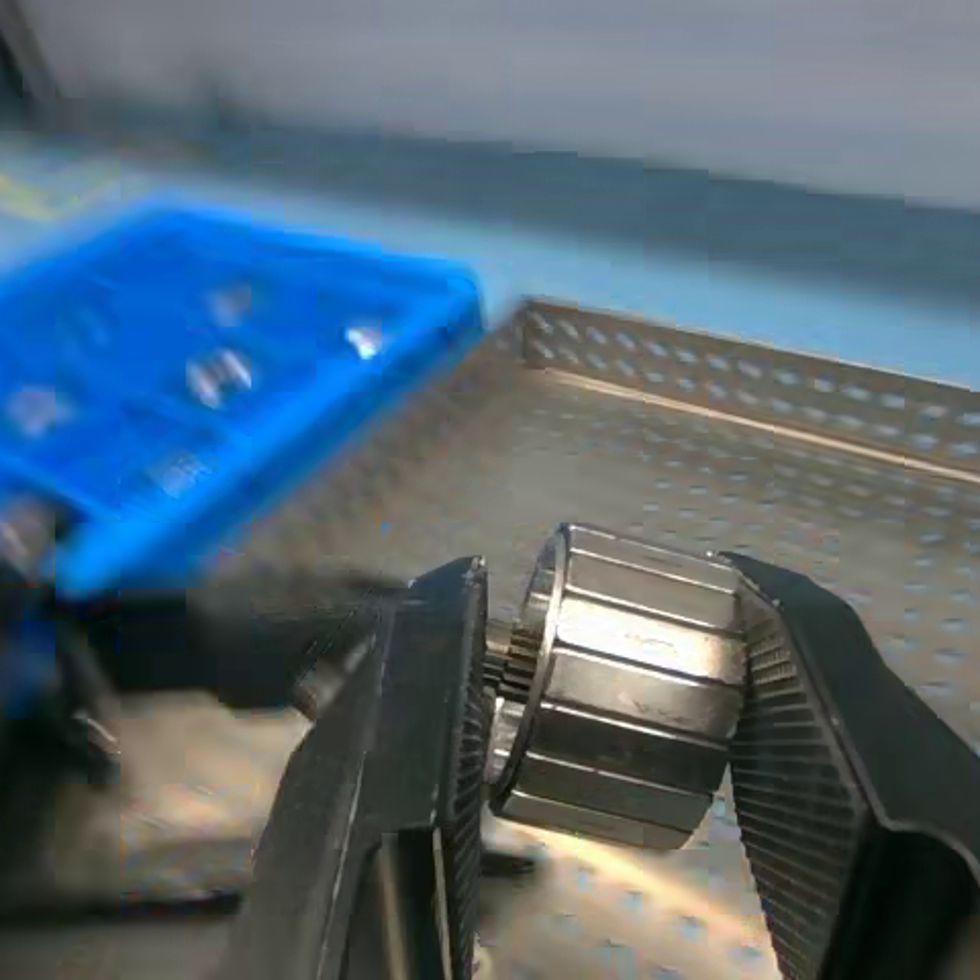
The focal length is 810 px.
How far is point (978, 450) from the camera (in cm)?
32.5
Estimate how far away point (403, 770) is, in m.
0.06
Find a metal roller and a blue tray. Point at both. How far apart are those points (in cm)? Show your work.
Metal roller: pixel (619, 668), depth ≈ 8.4 cm
Blue tray: pixel (152, 378), depth ≈ 39.1 cm
Gap in the image plane ≈ 19.6 cm
Depth gap = 39.1 − 8.4 = 30.7 cm
Total distance = √(gap in the image plane² + depth gap²) = √(19.6² + 30.7²) = 36.4 cm
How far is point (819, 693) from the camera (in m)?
0.07
